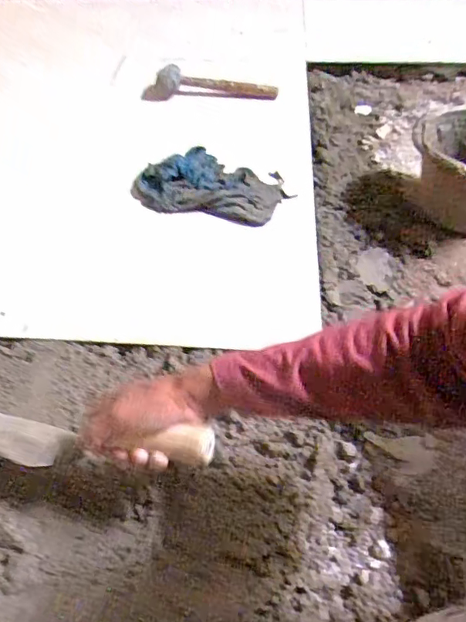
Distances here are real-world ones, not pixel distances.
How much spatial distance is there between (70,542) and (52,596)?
5.5cm

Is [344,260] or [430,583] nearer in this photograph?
[430,583]

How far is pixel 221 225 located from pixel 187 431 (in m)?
0.577

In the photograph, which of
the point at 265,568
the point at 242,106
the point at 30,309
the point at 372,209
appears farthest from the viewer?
the point at 242,106

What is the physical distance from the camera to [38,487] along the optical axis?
57.4 cm

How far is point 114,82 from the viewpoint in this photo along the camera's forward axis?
1416 millimetres

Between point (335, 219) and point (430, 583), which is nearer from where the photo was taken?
point (430, 583)

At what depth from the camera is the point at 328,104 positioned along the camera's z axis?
1.295m

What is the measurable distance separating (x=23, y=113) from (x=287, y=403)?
121.0 cm

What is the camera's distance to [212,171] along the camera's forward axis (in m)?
0.989

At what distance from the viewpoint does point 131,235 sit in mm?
1036

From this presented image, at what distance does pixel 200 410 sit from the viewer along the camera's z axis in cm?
47.5

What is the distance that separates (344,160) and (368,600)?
0.899 meters

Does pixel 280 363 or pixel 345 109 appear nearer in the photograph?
pixel 280 363

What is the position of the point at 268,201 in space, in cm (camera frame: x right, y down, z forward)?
(6.6, -20.5, 95.8)

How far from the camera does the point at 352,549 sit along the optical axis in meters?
0.583

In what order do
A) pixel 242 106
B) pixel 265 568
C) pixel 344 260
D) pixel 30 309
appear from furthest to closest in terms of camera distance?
pixel 242 106
pixel 30 309
pixel 344 260
pixel 265 568

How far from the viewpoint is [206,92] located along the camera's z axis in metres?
1.283

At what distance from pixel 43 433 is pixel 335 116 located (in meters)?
1.030

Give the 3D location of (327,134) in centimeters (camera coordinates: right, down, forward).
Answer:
(22.0, -41.2, 120.6)

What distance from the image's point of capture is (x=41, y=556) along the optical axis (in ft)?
1.738

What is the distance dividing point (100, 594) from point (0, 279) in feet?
2.828

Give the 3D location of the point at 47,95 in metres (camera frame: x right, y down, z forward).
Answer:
(-0.512, -0.593, 1.402)
